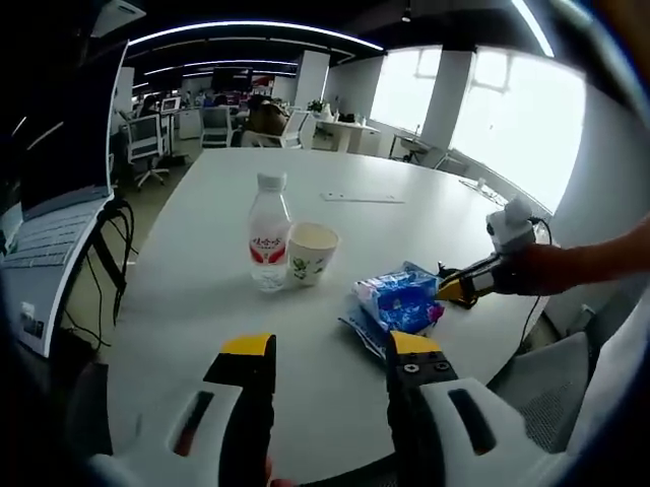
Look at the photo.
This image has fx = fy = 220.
> Tell me the distance from the viewpoint to the spot at pixel (222, 233).
About 0.39m
> Can you estimate how far the spot at pixel (324, 89) is from the spot at pixel (287, 73)?
About 1.27m
> When you look at this picture and think about how far things are from the camera, which would you say is nearer, the spot at pixel (214, 105) or the spot at pixel (324, 89)?
The spot at pixel (214, 105)
> Give me the range from the camera to the spot at pixel (287, 73).
About 4.76m
> Need depth of the spot at pixel (472, 138) from the camera.
About 2.24m
> How far into the scene is the spot at pixel (279, 401), counting from the camera?
About 0.18m
